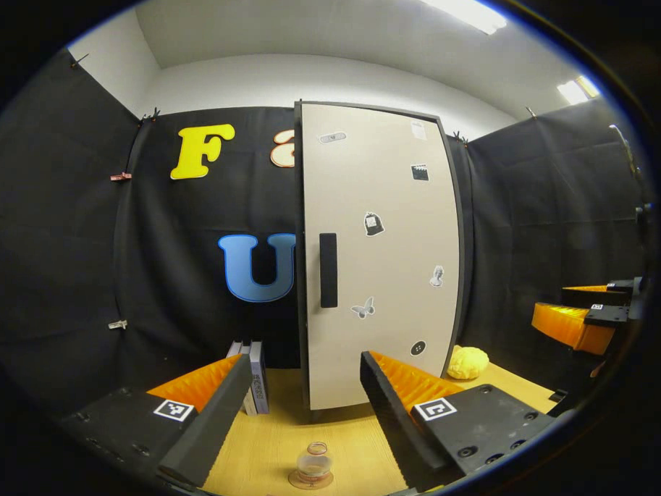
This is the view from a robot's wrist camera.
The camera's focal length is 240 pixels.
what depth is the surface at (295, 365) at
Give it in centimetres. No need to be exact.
approx. 87 centimetres
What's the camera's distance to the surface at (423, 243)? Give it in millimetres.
approx. 480 millimetres
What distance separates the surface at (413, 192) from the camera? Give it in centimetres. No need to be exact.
approx. 48 centimetres
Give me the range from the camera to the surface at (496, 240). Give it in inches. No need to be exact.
approx. 42 inches
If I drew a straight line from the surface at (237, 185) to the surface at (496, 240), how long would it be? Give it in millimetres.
approx. 1359 millimetres
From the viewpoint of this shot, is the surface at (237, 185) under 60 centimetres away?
no
